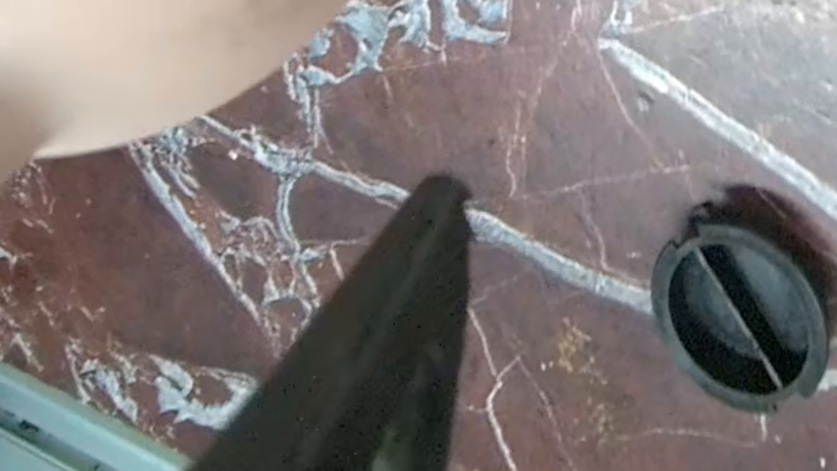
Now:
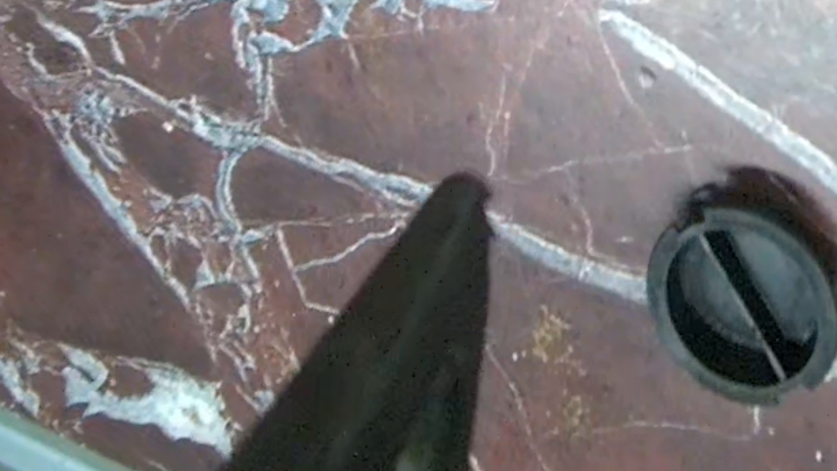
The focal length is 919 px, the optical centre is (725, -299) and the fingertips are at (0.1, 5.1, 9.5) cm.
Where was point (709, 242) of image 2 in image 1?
[706, 257]
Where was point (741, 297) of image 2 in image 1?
[738, 309]
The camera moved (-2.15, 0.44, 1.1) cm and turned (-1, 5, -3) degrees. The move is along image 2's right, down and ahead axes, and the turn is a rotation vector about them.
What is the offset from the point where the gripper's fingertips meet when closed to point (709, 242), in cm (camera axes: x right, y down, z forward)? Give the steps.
Same point in image 1: (706, 257)
Lens distortion: small
Without the rotation = (706, 257) rotated by (1, -5, 3) degrees = (597, 235)
Shift in x = 597 - 709 = -112 px
Pixels from centre = 597 - 725 = -128 px
Depth = (focal length * move right - pixels from centre * move ahead) / shift = (919 * (-2.15) - (-128) * 1.1) / (-112) = (-1975.85 - (-140.8)) / (-112) = -1835.05 / (-112) = 16.4 cm
Right of the camera ~ -0.3 cm
Down from the camera ~ 9.0 cm
From the fingertips = (right, down, depth) - fingertips = (-0.3, 9.0, 16.4) - (0.1, 5.1, 9.5) = (-0.4, 3.9, 6.9) cm
If I closed now, would that point be between the fingertips? no
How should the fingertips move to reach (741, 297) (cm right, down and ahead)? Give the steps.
Same point in image 1: (738, 309)
Lens distortion: small
Without the rotation = (738, 309) rotated by (1, -5, 3) degrees = (627, 286)
Shift in x = 627 - 741 = -114 px
Pixels from centre = 627 - 725 = -98 px
Depth = (focal length * move right - pixels from centre * move ahead) / shift = (919 * (-2.15) - (-98) * 1.1) / (-114) = (-1975.85 - (-107.8)) / (-114) = -1868.05 / (-114) = 16.4 cm
Right of the camera ~ 0.3 cm
Down from the camera ~ 9.9 cm
From the fingertips = (right, down, depth) - fingertips = (0.3, 9.9, 16.4) - (0.1, 5.1, 9.5) = (0.2, 4.8, 6.9) cm
If I closed now, would that point be between the fingertips? no
